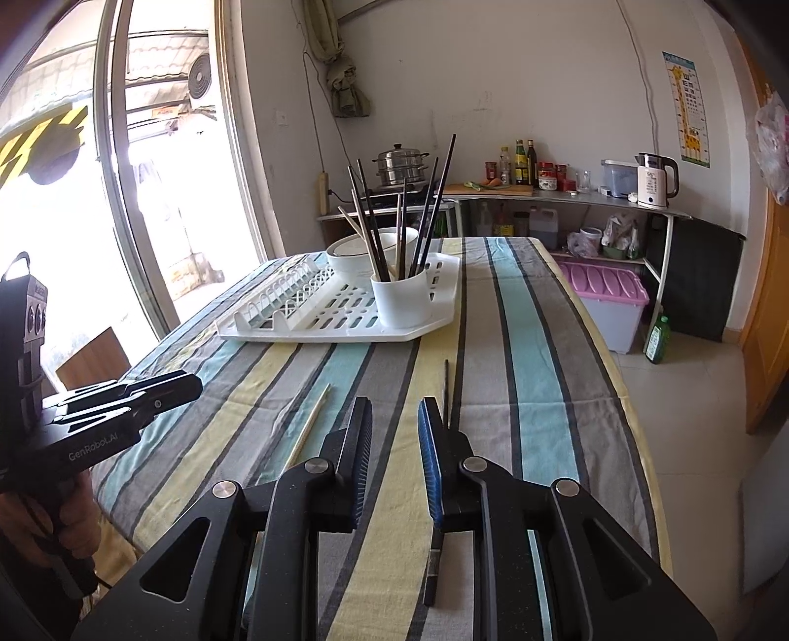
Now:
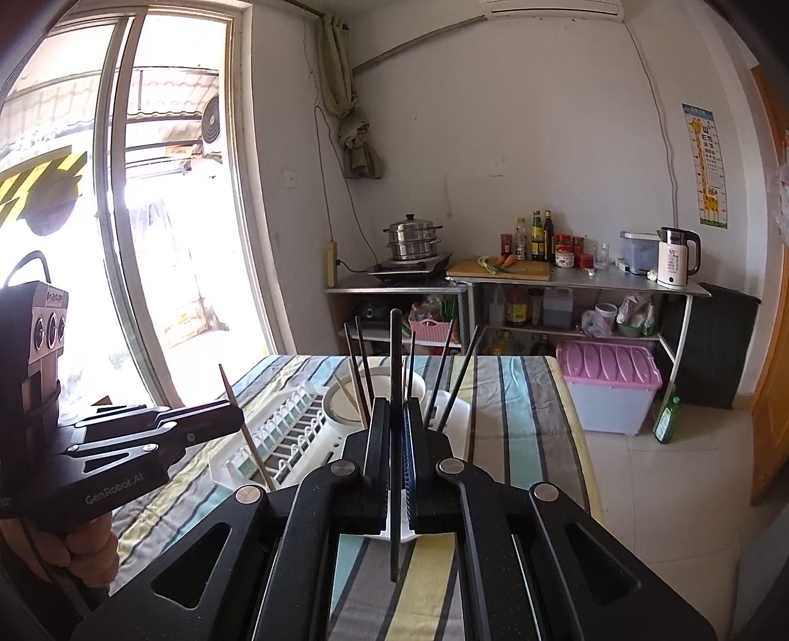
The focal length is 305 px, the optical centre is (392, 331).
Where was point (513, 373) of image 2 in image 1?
[499, 245]
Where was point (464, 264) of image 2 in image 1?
[451, 187]
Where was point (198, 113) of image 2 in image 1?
[183, 74]
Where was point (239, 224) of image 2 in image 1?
[234, 159]
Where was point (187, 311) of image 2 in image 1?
[179, 269]
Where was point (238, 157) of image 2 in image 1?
[232, 99]
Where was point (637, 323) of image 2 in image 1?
[622, 246]
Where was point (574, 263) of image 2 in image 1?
[557, 186]
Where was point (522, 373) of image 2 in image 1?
[507, 244]
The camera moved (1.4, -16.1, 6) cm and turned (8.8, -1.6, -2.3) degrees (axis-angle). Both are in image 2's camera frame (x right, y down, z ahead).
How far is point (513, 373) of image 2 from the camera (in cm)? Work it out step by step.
Same point in image 1: (499, 245)
Lens distortion: too large to triangulate
Depth by eye: about 55.4 cm
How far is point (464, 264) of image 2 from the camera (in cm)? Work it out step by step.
Same point in image 1: (451, 187)
Lens distortion: too large to triangulate
Depth by eye: about 135.0 cm
